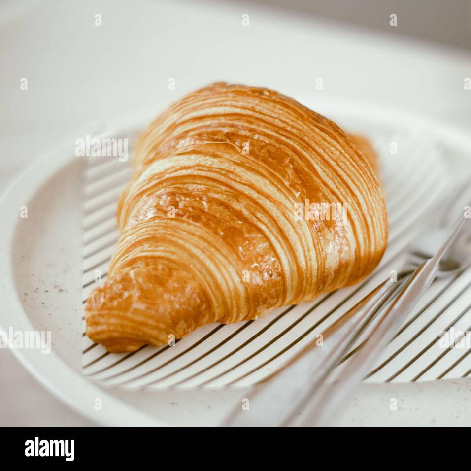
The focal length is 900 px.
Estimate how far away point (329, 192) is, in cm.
34.0
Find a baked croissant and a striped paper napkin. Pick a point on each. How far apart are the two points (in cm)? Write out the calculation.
Baked croissant: at (236, 217), depth ≈ 32.8 cm
Striped paper napkin: at (274, 338), depth ≈ 33.8 cm
Gap across the image ≈ 4.7 cm
Depth gap = 33.8 - 32.8 = 1.0 cm
Straight-line distance = √(gap across the image² + depth gap²) = √(4.7² + 1.0²) = 4.8 cm
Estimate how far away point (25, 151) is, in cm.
45.1
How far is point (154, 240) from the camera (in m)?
0.324
